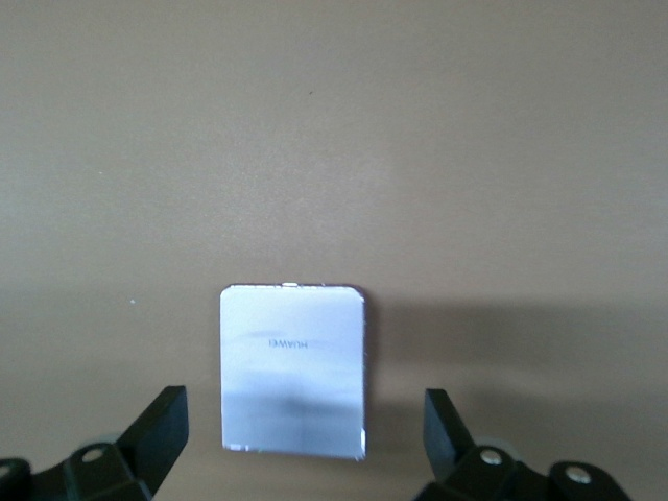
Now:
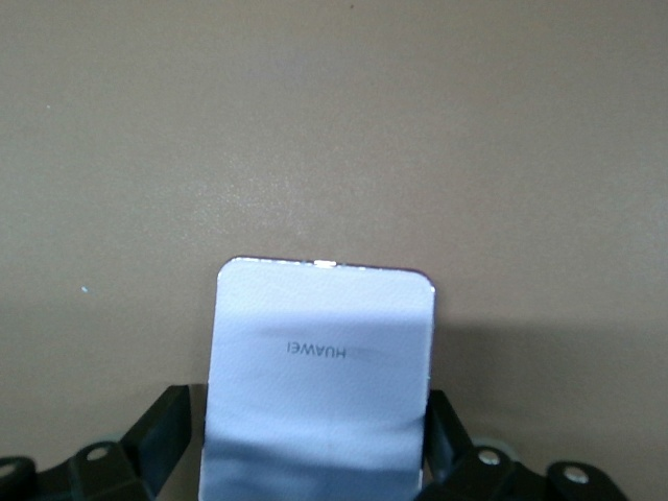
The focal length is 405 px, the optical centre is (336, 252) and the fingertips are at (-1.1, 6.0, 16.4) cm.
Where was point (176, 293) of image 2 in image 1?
[195, 304]
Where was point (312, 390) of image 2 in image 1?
[287, 370]
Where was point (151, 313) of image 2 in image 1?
[179, 317]
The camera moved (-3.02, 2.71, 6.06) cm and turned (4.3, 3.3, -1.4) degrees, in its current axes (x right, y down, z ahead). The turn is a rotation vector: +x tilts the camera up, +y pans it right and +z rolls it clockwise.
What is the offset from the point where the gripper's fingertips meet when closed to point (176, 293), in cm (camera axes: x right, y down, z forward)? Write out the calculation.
In image 1: (195, 304)
Lens distortion: small
Corrected for the turn = (195, 304) rotated by (-4.3, -3.3, 1.4) degrees = (165, 333)
Disparity in y = 333 - 293 = 40 px
Pixels from centre = 333 - 252 = 81 px
Depth = (focal length · move down - pixels from centre · move ahead) / disparity = (405 · 2.71 - 81 · 6.06) / 40 = (1097.55 - 490.86) / 40 = 606.69 / 40 = 15.2 cm
Right of the camera = (x - centre x) · depth / focal length = (176 - 336) · 15.2 / 405 = -6.0 cm
Down from the camera = (y - centre y) · depth / focal length = (293 - 252) · 15.2 / 405 = 1.5 cm
From the fingertips = (right, down, depth) - fingertips = (-6.0, 1.5, 15.2) - (-1.1, 6.0, 16.4) = (-4.9, -4.5, -1.2) cm
Between the fingers? no
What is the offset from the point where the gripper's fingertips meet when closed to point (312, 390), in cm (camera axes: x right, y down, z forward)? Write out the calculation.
In image 1: (287, 370)
Lens distortion: small
Corrected for the turn = (287, 370) rotated by (-4.3, -3.3, 1.4) degrees = (258, 403)
Disparity in x = 258 - 312 = -54 px
Pixels from centre = 258 - 336 = -78 px
Depth = (focal length · move right - pixels from centre · move ahead) / disparity = (405 · (-3.02) - (-78) · 6.06) / (-54) = (-1223.1 - (-472.68)) / (-54) = -750.42 / (-54) = 13.9 cm
Right of the camera = (x - centre x) · depth / focal length = (312 - 336) · 13.9 / 405 = -0.8 cm
Down from the camera = (y - centre y) · depth / focal length = (390 - 252) · 13.9 / 405 = 4.7 cm
From the fingertips = (right, down, depth) - fingertips = (-0.8, 4.7, 13.9) - (-1.1, 6.0, 16.4) = (0.3, -1.3, -2.5) cm
Between the fingers? maybe
